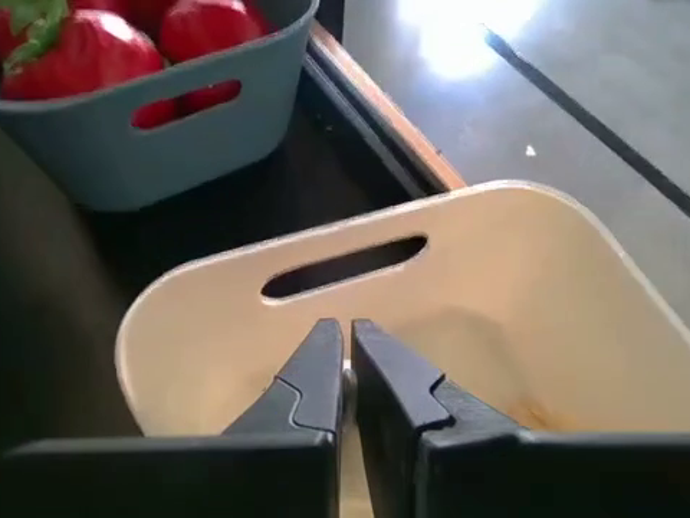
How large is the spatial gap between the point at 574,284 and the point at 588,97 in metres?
1.824

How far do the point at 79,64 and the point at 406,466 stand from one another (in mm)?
181

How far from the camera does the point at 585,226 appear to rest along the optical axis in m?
0.142

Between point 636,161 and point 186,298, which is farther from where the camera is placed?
point 636,161

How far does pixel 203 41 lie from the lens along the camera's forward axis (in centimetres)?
19.8

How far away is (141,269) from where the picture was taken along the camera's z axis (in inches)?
8.20

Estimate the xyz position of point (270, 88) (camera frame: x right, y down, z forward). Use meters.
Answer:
(-0.033, -0.074, 0.203)

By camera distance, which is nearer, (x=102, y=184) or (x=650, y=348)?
(x=650, y=348)

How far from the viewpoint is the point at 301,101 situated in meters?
0.272

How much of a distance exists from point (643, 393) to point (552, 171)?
1490 mm

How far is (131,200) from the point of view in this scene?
214 millimetres

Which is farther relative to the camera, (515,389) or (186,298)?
(515,389)

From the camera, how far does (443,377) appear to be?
76 millimetres

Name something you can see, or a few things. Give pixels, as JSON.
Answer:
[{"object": "slot handle", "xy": [342, 269]}]

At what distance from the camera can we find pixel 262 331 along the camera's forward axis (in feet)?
0.507

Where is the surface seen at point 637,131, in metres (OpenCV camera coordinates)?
(0.974, -0.426, 1.635)

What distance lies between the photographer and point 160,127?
186mm

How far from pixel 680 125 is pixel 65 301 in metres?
1.997
